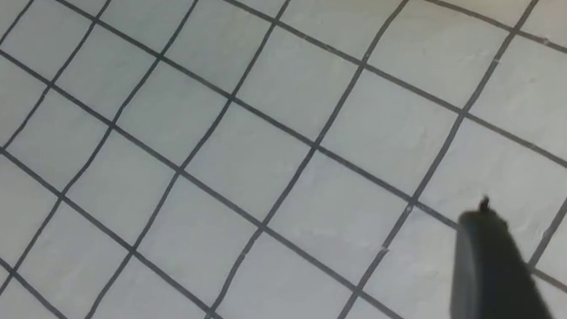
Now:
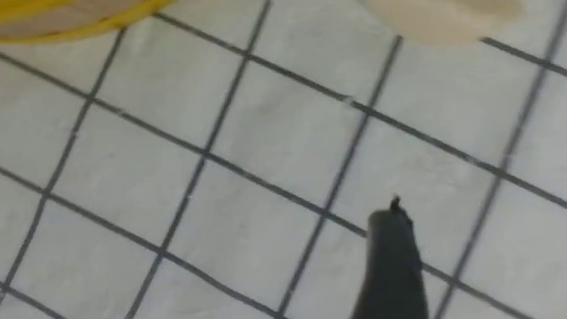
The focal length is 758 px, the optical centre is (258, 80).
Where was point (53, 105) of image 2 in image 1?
[477, 37]
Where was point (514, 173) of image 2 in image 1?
out of view
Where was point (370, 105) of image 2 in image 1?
out of view
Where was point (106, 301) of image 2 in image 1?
[522, 217]
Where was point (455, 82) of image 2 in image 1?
out of view
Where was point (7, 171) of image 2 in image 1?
[425, 94]
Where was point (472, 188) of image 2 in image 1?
out of view
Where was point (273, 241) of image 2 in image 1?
out of view
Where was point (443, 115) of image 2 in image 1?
out of view
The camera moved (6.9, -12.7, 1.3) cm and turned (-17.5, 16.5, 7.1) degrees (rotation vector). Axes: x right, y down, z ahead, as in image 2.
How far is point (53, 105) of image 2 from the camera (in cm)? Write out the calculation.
Same point in image 1: (477, 37)
Lens distortion: small
Corrected for the turn = (477, 37) rotated by (17.5, -16.5, -7.1) degrees = (237, -216)
Disparity in y = -216 - 105 = -321 px
Pixels from centre = -216 - 80 = -296 px
Depth = (focal length * move down - pixels from centre * move ahead) / disparity = (758 * (-12.7) - (-296) * 1.3) / (-321) = (-9626.6 - (-384.8)) / (-321) = -9241.8 / (-321) = 28.8 cm
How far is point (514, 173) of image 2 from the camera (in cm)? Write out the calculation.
Same point in image 1: out of view, so can't triangulate
Depth by eye: about 25.9 cm
